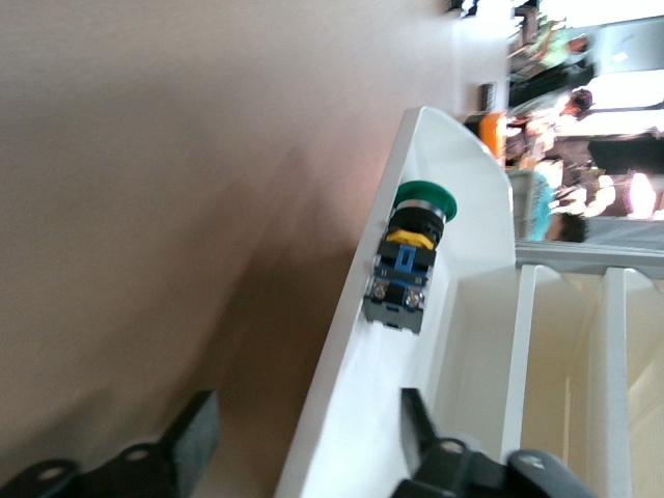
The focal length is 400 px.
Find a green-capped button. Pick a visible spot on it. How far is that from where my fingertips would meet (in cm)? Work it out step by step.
Where the fingertips would meet: at (310, 405), depth ~ 16.4 cm
Green-capped button: at (414, 260), depth ~ 19.2 cm
Ahead = object depth - fingertip depth = 19.2 - 16.4 = 2.8 cm
Right of the fingertips ~ 4.8 cm
Down from the fingertips ~ -5.9 cm
Total distance = sqrt(ahead**2 + right**2 + down**2) = sqrt(2.8**2 + 4.8**2 + (-5.9)**2) = 8.1 cm
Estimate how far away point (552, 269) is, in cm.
36.7
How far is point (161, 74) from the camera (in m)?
0.180
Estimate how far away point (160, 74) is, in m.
0.179
